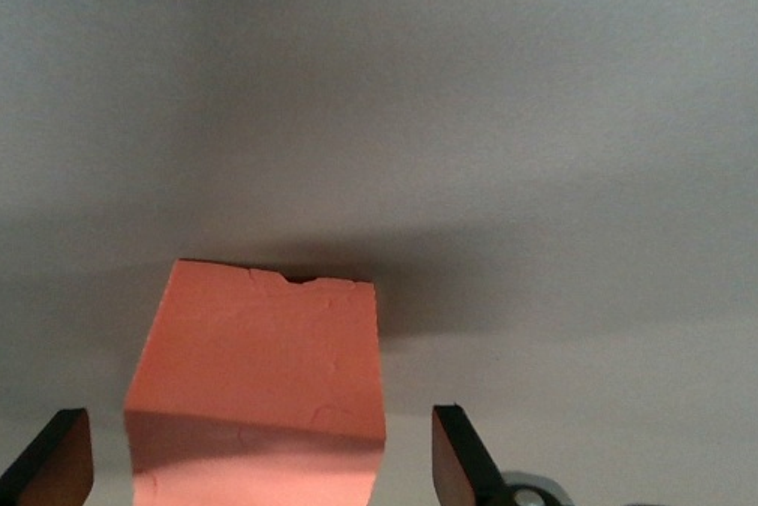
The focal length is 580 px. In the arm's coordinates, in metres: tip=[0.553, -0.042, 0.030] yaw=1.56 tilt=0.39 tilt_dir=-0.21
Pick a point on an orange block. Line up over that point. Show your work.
Orange block: at (255, 430)
Spot straight below the gripper: (262, 418)
Gap right in the picture ~ 0.002 m
Gap up in the picture ~ 0.018 m (measured in the arm's xy plane; from this camera angle, the point appears below the landing spot)
Picture right, in the arm's axes = (cos(yaw), sin(yaw)) = (cos(1.56), sin(1.56)) = (0.011, 1.000)
Picture up, in the arm's axes = (-sin(yaw), cos(yaw)) = (-1.000, 0.011)
Move = gap right * picture right + gap up * picture up = 0.002 * (0.011, 1.000) + 0.018 * (-1.000, 0.011) = (-0.018, 0.002) m
New position = tip + move = (0.553, -0.042) + (-0.018, 0.002) = (0.535, -0.040) m
Distance to move = sqrt((-0.018)**2 + 0.002**2) = 0.018 m
Lined up before moving (within 0.02 m)? 0.018 < 0.02, so yes
